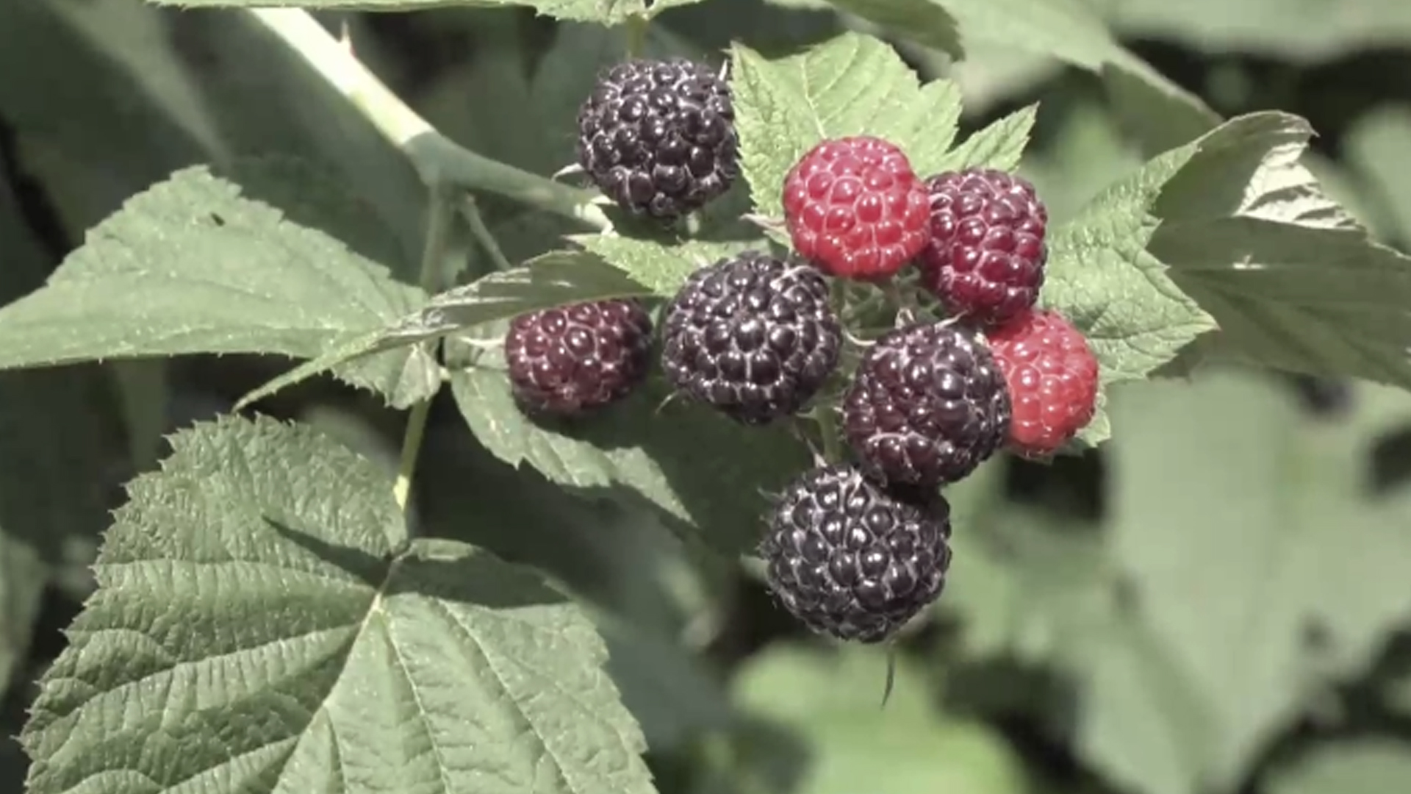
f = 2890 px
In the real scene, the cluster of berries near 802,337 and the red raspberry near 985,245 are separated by 1.4cm, point to point.
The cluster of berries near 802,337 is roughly 3.5cm across.
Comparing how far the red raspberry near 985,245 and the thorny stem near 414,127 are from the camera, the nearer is the red raspberry.
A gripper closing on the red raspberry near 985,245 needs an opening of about 1.1cm.
